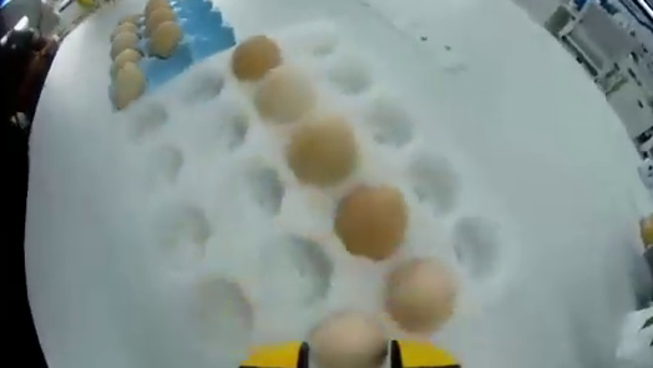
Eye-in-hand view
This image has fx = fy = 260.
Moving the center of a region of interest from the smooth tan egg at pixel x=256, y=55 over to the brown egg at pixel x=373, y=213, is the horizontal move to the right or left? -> Right
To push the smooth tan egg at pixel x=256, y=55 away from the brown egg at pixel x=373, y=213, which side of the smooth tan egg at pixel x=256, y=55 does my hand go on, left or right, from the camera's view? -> Right
